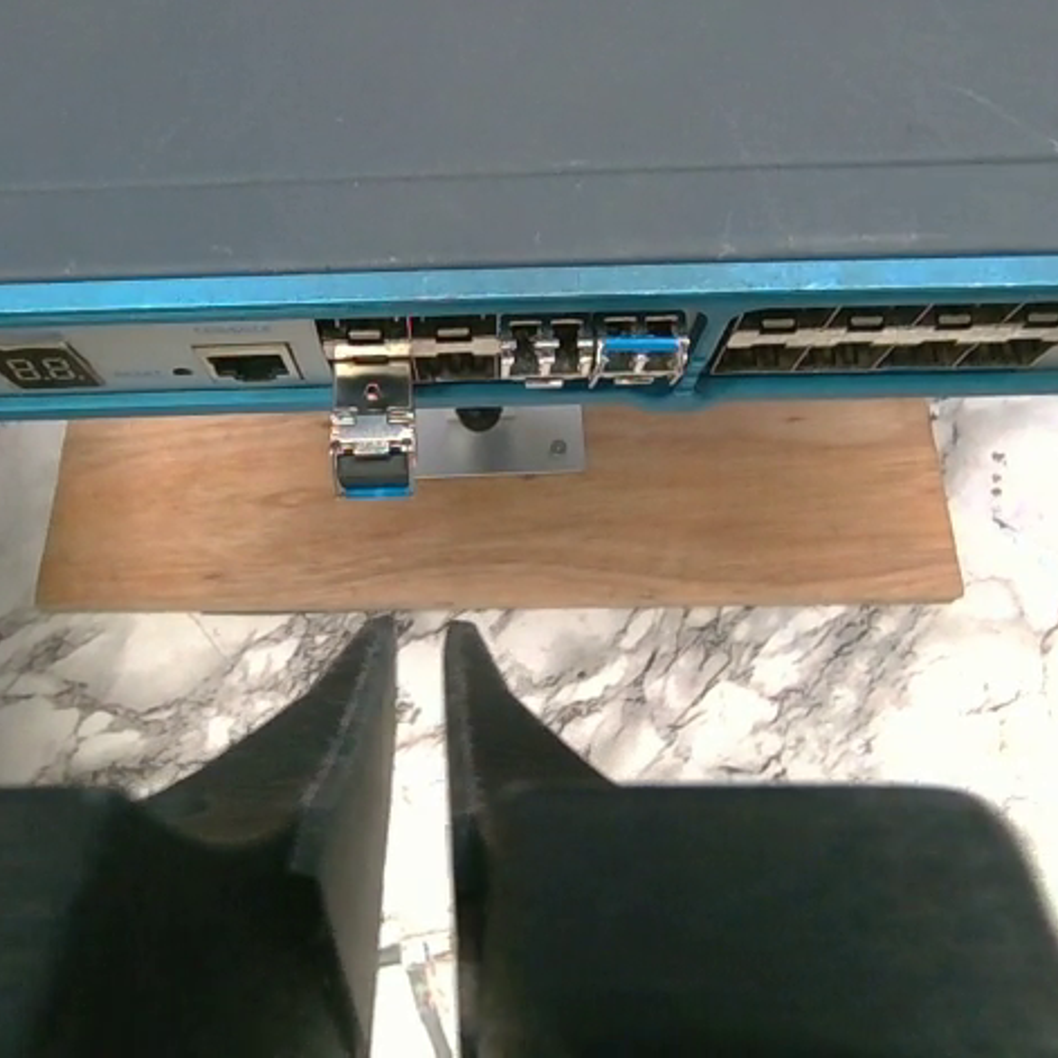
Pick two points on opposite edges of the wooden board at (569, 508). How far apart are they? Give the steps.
Actual size ~ 43.6 cm
Opposite edges: (53, 521), (944, 500)
Size in pixels = sqrt((944 - 53)**2 + (521 - 500)**2) = 891 px
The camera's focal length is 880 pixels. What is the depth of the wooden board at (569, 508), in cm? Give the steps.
Depth = focal length * actual size / size in pixels = 880 * 43.6 / 891 = 43.1 cm
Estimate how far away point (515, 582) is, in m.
0.415
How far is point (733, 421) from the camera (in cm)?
43.6
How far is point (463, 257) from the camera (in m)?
0.126
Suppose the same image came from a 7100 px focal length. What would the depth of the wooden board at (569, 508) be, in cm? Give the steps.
Depth = focal length * actual size / size in pixels = 7100 * 43.6 / 891 = 347.4 cm
